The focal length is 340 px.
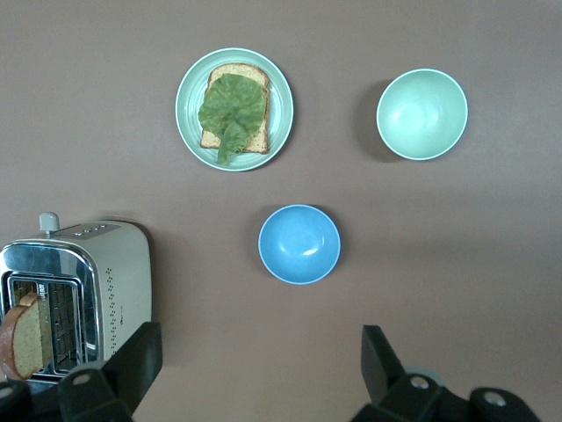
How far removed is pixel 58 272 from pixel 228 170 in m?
0.291

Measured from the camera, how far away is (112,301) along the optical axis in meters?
0.508

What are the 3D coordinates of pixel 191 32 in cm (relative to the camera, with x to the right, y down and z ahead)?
(-15.6, -30.9, 57.5)

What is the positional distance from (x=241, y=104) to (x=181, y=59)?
140 mm

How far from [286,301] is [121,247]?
301 millimetres

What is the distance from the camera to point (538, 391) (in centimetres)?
61.7

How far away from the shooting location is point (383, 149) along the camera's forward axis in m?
0.579

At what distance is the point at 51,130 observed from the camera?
621mm

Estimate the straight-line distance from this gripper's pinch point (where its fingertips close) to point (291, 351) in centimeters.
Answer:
52.4

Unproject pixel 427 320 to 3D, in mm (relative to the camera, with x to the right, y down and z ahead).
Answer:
(261, 192, 616)

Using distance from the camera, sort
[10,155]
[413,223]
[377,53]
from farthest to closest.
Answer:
[10,155]
[413,223]
[377,53]

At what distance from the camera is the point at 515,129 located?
21.89 inches

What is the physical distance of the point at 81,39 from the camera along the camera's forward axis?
59.1 centimetres

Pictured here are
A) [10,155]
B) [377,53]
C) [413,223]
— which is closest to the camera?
[377,53]

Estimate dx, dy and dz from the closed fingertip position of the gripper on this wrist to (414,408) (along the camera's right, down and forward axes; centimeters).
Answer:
(4.6, -1.0, -7.3)

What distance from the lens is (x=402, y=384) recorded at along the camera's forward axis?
0.342ft

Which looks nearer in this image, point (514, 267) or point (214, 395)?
point (514, 267)

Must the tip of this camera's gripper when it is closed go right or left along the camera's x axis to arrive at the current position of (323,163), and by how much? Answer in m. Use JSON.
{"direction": "right", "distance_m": 0.079}

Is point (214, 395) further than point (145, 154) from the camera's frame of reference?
Yes

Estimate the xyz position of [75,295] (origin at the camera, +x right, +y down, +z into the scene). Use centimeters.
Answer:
(-29.4, 11.4, 47.5)

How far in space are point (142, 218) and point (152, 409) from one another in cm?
39.7

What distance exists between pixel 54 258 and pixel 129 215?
0.182 meters

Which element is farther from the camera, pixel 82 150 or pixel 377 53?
pixel 82 150

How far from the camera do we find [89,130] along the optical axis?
61.5 centimetres

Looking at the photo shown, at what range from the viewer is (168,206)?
24.65 inches

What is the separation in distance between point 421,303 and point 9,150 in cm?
81.4

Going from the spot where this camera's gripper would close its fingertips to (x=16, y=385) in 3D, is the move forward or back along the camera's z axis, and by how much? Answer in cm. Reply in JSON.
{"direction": "back", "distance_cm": 6.3}
